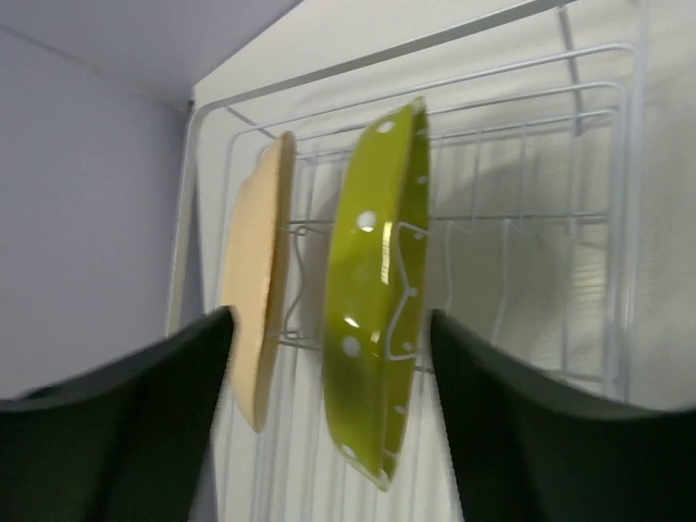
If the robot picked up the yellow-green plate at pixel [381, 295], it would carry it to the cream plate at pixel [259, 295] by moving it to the left in the frame.
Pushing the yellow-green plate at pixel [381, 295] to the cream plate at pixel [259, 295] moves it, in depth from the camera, farther
